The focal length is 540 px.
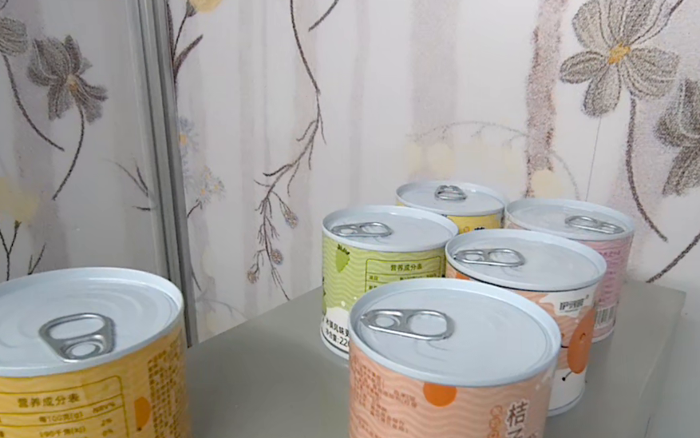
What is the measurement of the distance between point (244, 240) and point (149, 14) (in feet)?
1.02

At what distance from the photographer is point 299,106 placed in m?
0.69

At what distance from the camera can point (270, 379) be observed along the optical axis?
10.39 inches

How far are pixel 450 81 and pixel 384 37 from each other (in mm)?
91

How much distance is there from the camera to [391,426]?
0.17m

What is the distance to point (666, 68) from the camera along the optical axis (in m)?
0.45

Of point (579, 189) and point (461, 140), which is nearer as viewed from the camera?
point (579, 189)

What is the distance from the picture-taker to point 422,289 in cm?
22.4

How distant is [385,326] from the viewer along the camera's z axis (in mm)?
193

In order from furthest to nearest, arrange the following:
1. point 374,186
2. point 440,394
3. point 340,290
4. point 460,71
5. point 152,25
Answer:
point 152,25 → point 374,186 → point 460,71 → point 340,290 → point 440,394

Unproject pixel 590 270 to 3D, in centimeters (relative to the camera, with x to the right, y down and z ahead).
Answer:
(11.2, 2.3, 24.5)

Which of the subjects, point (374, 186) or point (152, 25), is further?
point (152, 25)

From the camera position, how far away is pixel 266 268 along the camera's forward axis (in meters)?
0.79

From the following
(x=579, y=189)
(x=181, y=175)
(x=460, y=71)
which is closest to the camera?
(x=579, y=189)

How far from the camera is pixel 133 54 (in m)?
0.80

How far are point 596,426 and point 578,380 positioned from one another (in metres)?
0.02

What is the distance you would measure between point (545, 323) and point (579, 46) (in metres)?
0.37

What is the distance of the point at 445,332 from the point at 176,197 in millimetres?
733

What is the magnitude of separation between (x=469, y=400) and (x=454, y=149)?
0.44 metres

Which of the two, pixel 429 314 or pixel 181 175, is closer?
pixel 429 314

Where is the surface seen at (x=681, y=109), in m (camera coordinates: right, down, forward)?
(0.273, -0.082, 0.444)

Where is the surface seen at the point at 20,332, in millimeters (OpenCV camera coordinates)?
(-112, 37, 188)

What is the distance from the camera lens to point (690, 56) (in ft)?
1.43
